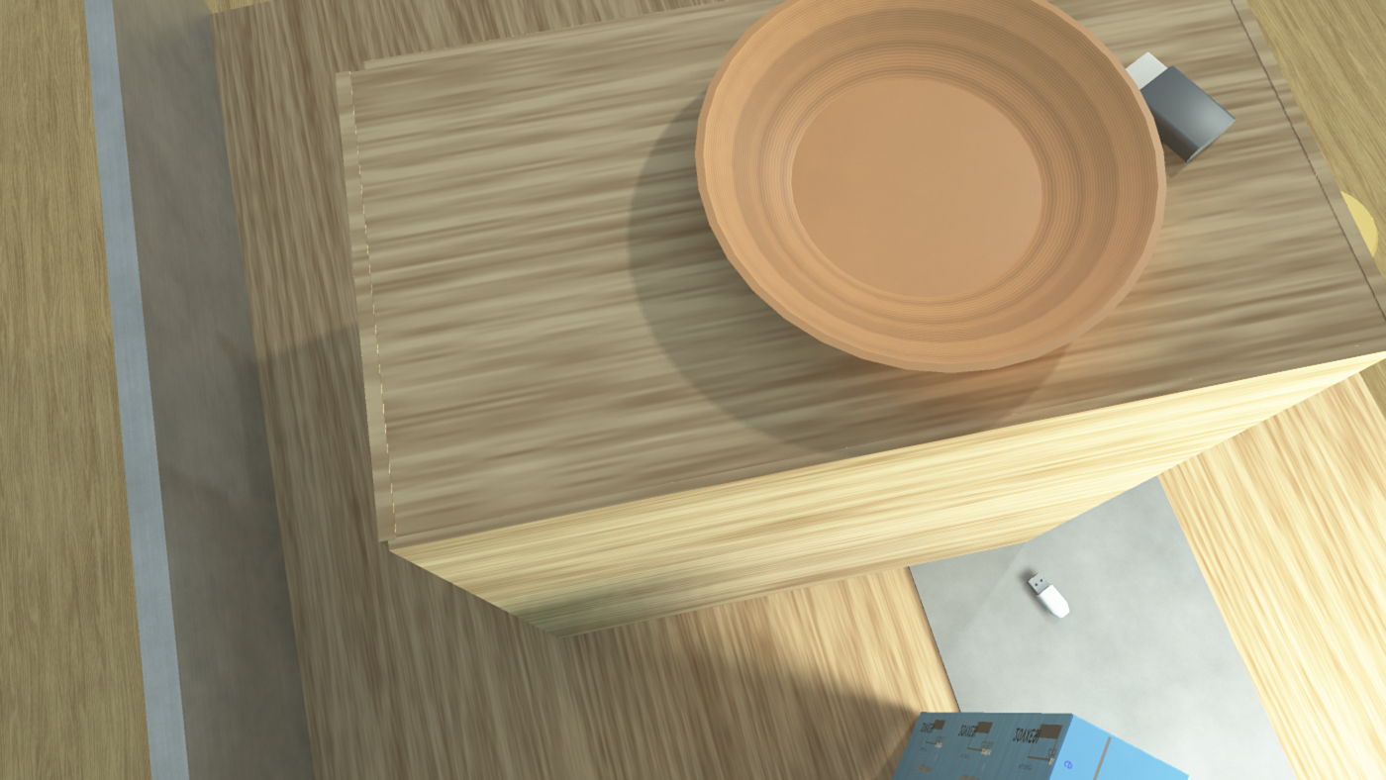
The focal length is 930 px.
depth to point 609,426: 0.329 meters
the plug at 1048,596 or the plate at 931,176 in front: the plate
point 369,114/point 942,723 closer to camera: point 369,114
